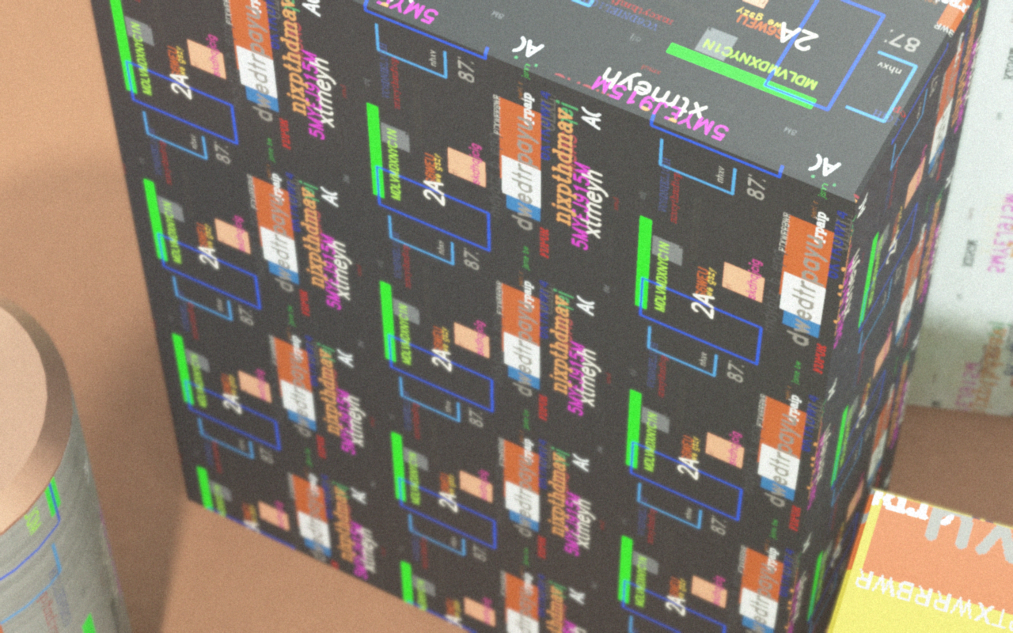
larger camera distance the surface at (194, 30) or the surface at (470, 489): surface at (470, 489)
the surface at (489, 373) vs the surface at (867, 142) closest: surface at (867, 142)
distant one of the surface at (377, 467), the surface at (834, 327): surface at (377, 467)
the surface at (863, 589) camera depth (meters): 0.43
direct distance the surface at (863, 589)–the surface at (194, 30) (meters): 0.15
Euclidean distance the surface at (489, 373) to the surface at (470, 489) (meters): 0.05
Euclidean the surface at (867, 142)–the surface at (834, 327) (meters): 0.04
